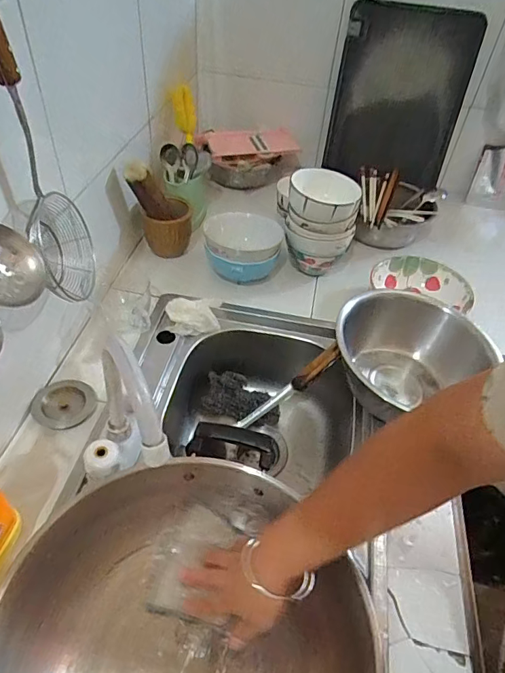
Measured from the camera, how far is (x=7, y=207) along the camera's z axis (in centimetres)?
51.8

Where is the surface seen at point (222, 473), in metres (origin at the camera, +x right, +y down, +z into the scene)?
(-0.036, 0.165, 0.560)

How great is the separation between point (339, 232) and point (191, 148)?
35.3cm

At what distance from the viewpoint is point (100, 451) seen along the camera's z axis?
53.9cm

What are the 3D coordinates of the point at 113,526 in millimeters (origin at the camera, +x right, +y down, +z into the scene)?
(-167, 228, 556)

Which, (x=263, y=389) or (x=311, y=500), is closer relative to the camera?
(x=311, y=500)

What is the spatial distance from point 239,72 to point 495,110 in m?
0.569

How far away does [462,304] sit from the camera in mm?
823

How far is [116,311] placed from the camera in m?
0.773

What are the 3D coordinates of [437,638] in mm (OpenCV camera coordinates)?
(196, 321, 492)

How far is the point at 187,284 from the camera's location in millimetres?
1011

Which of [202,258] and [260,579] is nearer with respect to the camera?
[260,579]

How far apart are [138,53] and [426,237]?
0.645 meters

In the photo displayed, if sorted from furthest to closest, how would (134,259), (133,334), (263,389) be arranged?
1. (134,259)
2. (263,389)
3. (133,334)

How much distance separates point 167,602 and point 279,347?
429mm

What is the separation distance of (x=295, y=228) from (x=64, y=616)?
65.0 centimetres

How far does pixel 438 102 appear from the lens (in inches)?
42.98

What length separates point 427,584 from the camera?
1.736 ft

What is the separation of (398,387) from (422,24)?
0.746 m

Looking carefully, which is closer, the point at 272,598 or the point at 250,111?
the point at 272,598

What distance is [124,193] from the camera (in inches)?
33.56

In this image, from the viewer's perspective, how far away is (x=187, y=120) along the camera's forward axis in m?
0.967

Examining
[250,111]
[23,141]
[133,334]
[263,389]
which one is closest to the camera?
[23,141]
